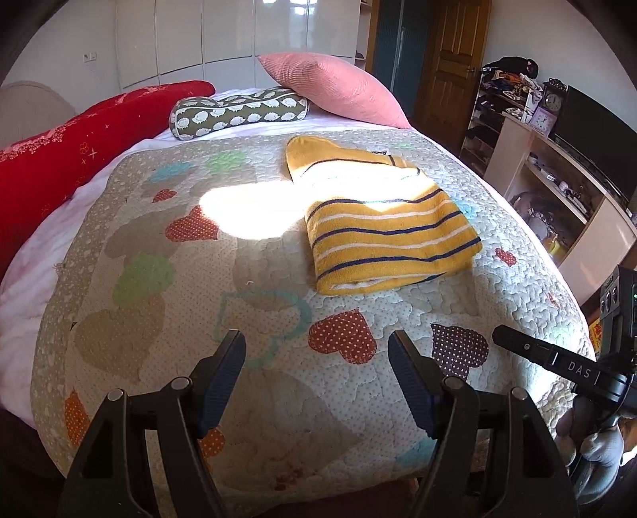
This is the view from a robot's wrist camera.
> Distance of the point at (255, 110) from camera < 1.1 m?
yes
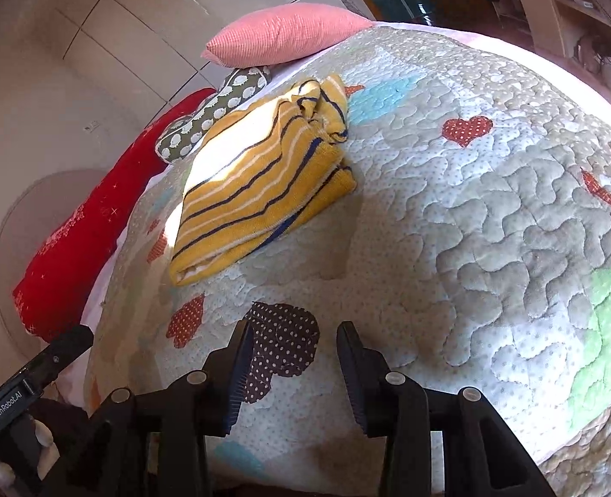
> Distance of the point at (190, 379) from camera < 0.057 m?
no
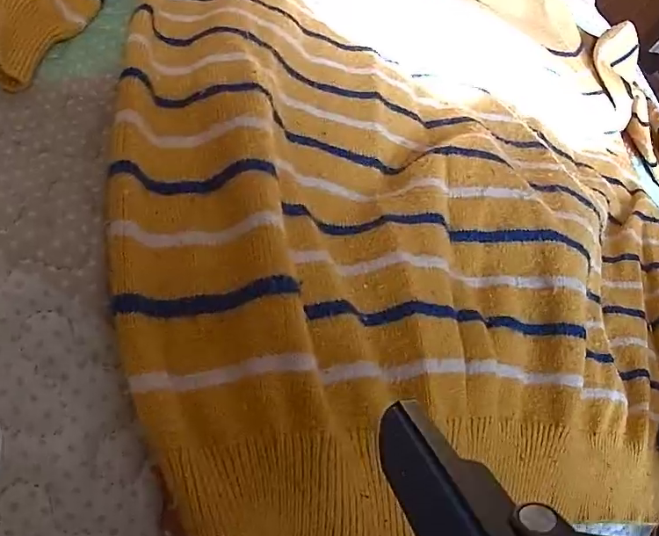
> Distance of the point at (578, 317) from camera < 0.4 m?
yes
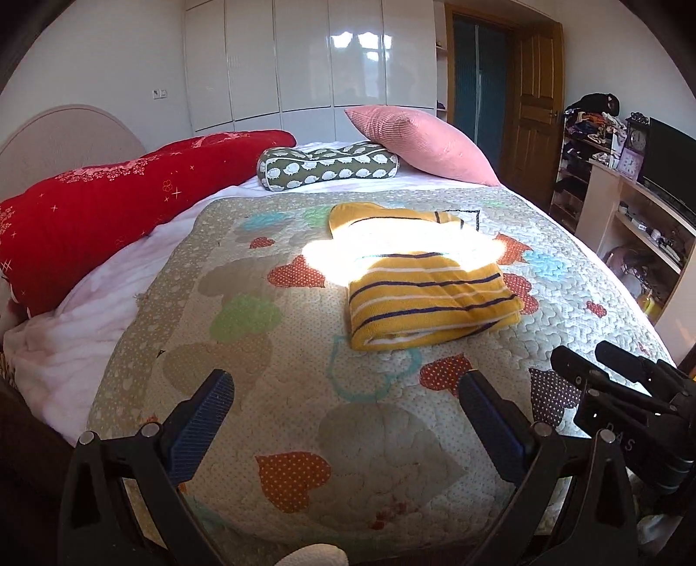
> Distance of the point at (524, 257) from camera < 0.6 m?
yes
